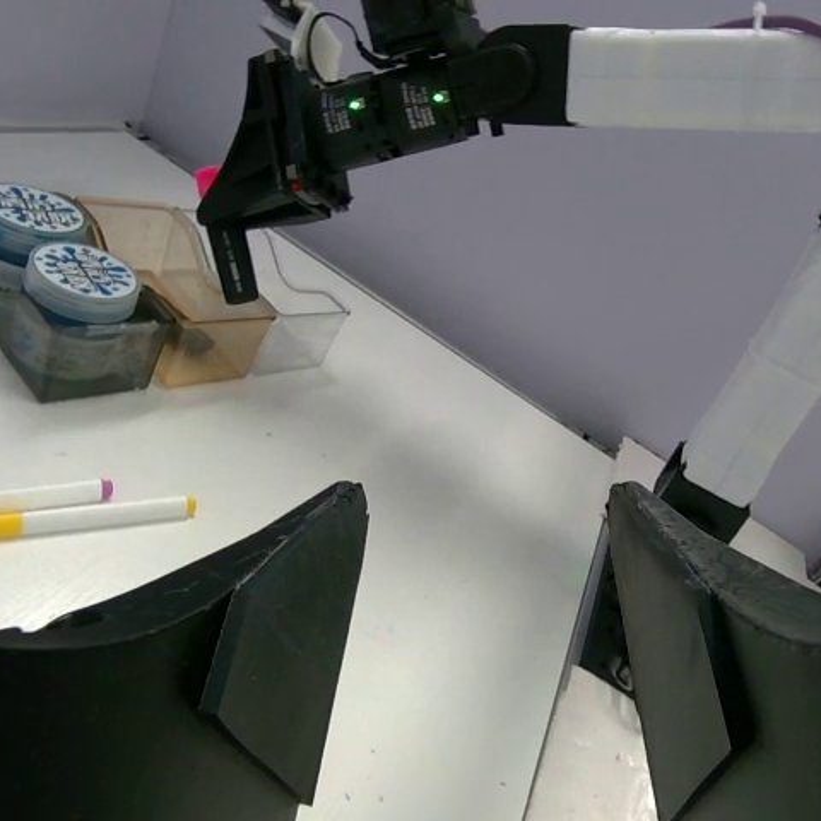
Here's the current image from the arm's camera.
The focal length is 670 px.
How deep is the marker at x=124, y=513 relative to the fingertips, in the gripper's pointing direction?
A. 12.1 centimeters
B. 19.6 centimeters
A. 12.1 centimeters
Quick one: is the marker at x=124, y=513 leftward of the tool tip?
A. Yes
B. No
A. Yes
